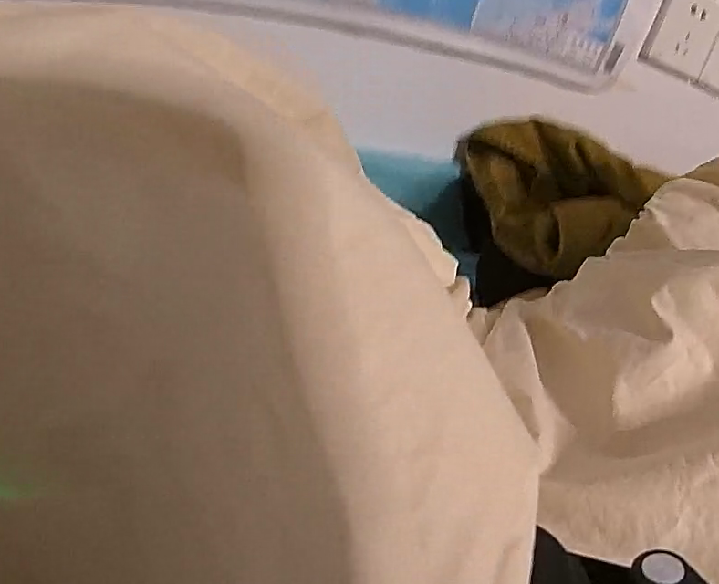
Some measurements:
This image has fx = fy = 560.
### Given pixel column 715, row 408 and pixel column 433, row 142, return the one closer to the camera.
pixel column 715, row 408

### What is the depth value of pixel column 635, row 171?
roughly 41.5 cm

### Of pixel column 697, row 372 and pixel column 378, row 3, which one is farther from the camera?
pixel column 378, row 3

### need distance pixel column 715, row 408 to pixel column 697, row 372
roughly 1.3 cm

### please estimate depth for pixel column 643, row 142
roughly 51.4 cm

